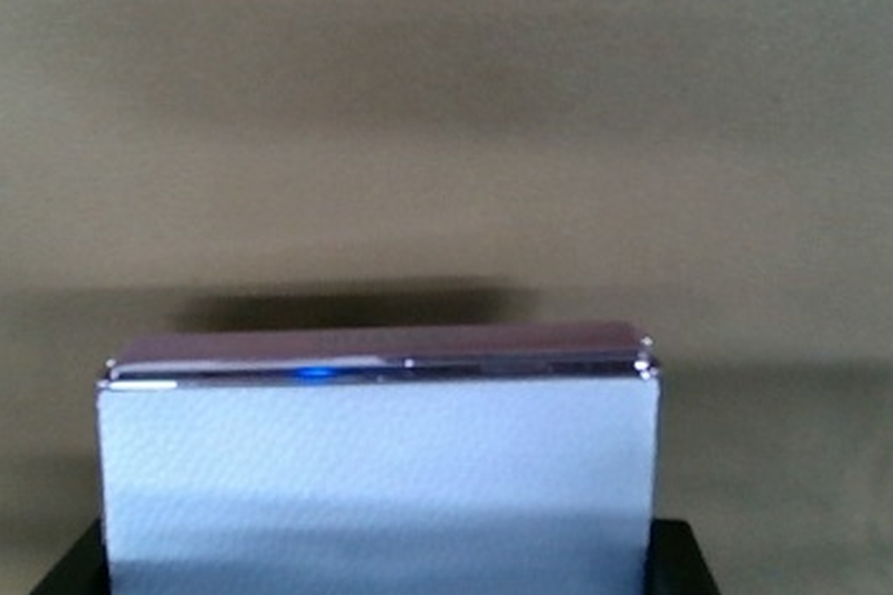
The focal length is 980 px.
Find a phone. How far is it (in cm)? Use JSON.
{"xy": [375, 535], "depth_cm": 12.7}
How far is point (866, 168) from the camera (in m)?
0.166
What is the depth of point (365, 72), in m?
0.150
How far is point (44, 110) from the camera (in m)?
0.145
